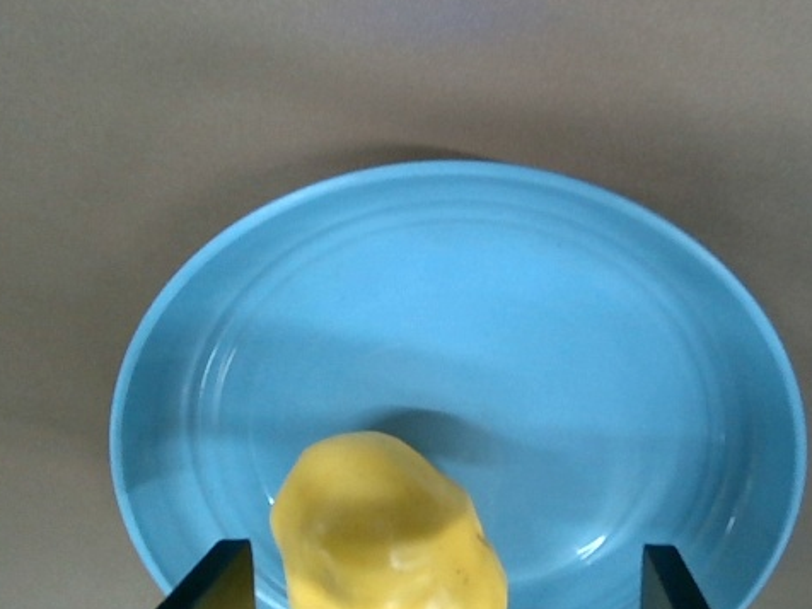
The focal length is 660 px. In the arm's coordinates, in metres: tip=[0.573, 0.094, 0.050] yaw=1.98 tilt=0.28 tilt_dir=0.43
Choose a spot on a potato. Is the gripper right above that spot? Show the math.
Potato: at (396, 587)
Spot straight below the gripper: (455, 530)
Offset right in the image: about -0.015 m
Offset up in the image: about -0.008 m
Image right, in the arm's axes = (cos(yaw), sin(yaw)) = (cos(1.98), sin(1.98)) = (-0.398, 0.917)
Image up, in the arm's axes = (-sin(yaw), cos(yaw)) = (-0.917, -0.398)
Move = offset right * image right + offset up * image up = -0.015 * (-0.398, 0.917) + (-0.008) * (-0.917, -0.398) = (0.013, -0.011) m
Goal = tip + move = (0.573, 0.094) + (0.013, -0.011) = (0.586, 0.083) m
Length of the move = sqrt(0.013^2 + (-0.011)^2) = 0.017 m
Lined up (within 0.02 m)? 0.017 < 0.02, so yes
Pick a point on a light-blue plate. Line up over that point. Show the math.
Light-blue plate: at (632, 352)
Spot straight below the gripper: (455, 530)
Offset right in the image: about 0.050 m
Offset up in the image: about 0.035 m
Image right, in the arm's axes = (cos(yaw), sin(yaw)) = (cos(1.98), sin(1.98)) = (-0.398, 0.917)
Image up, in the arm's axes = (-sin(yaw), cos(yaw)) = (-0.917, -0.398)
Move = offset right * image right + offset up * image up = 0.050 * (-0.398, 0.917) + 0.035 * (-0.917, -0.398) = (-0.052, 0.032) m
Goal = tip + move = (0.573, 0.094) + (-0.052, 0.032) = (0.521, 0.126) m
Length of the move = sqrt((-0.052)^2 + 0.032^2) = 0.061 m
Lined up to begin with (within 0.02 m)? 0.061 >= 0.02, so no
